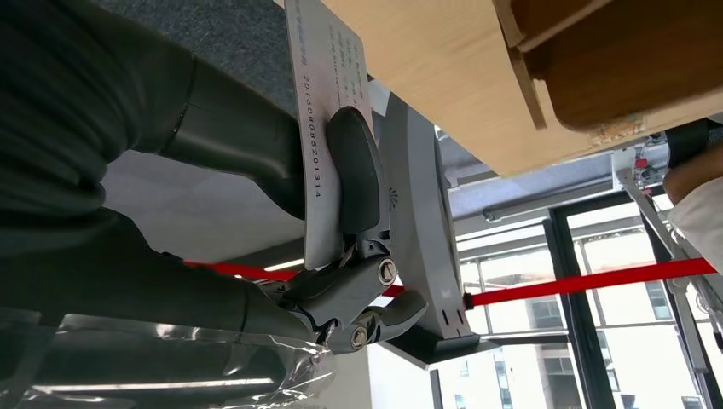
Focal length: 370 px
Input: From where this photo was taken, how far away is the point at (x=581, y=234)? Tell me briefly.
Output: 300.2 centimeters.
Input: From where this photo was taken, how far away is the point at (x=654, y=28)? Tell me briefly.
Output: 11.2 centimeters.
Input: From where this photo was taken, how far away is the point at (x=618, y=99)? Tell me briefly.
Output: 11.6 centimeters.
Input: From where this photo was taken, how far away is the point at (x=633, y=64)? Tell me briefly.
Output: 11.4 centimeters.
Input: From where this photo was taken, how far away is the point at (x=424, y=275)? Tell me briefly.
Output: 111.8 centimeters.
